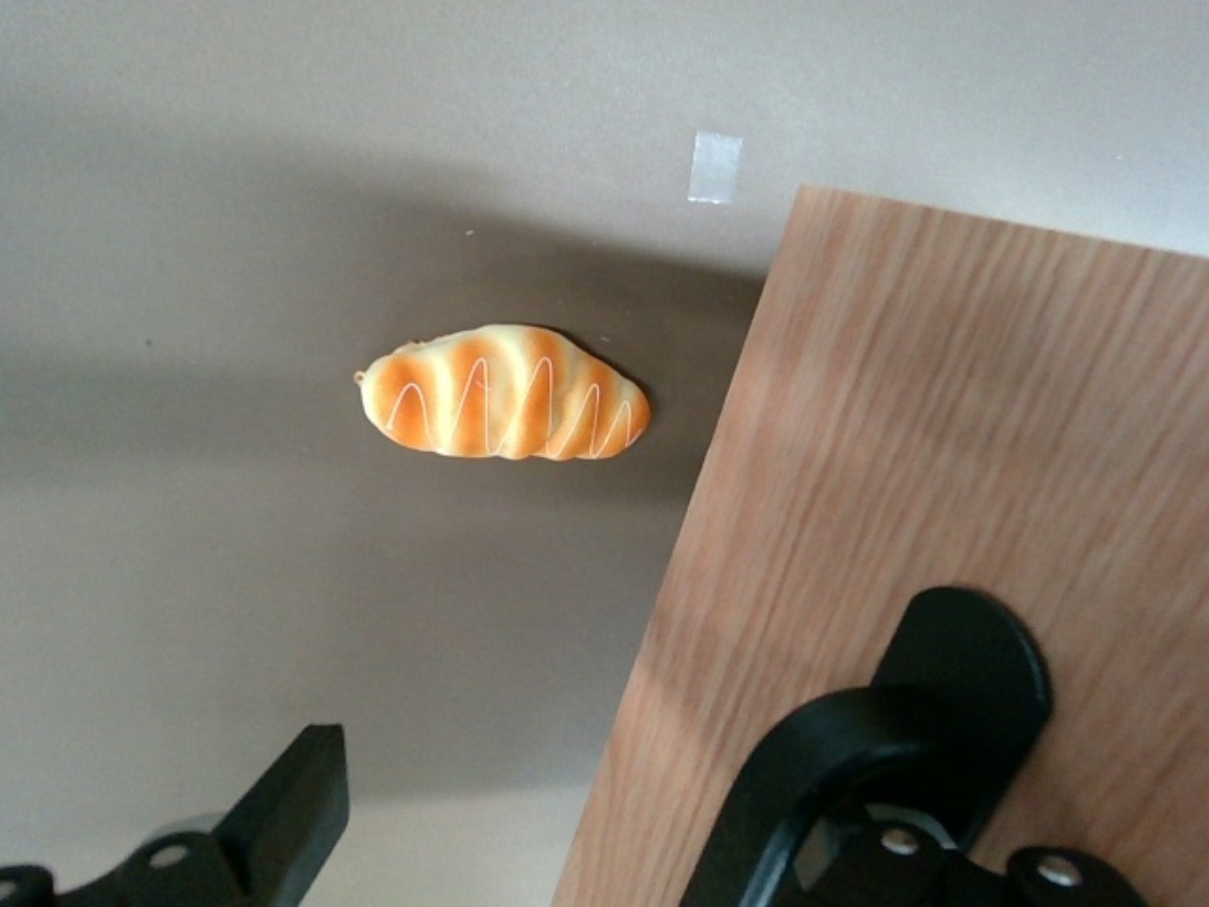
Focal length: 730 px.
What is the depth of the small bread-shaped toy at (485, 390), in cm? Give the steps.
True size ≈ 13.0 cm
Edges: (361, 386), (644, 396)
Size in the image = √((644 - 361)² + (396 - 386)²) = 283 px
Distance = focal length · true size / size in the image = 730 · 13.0 / 283 = 33.5 cm
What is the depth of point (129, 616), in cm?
33.6
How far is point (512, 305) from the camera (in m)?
0.336
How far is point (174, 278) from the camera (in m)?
0.286
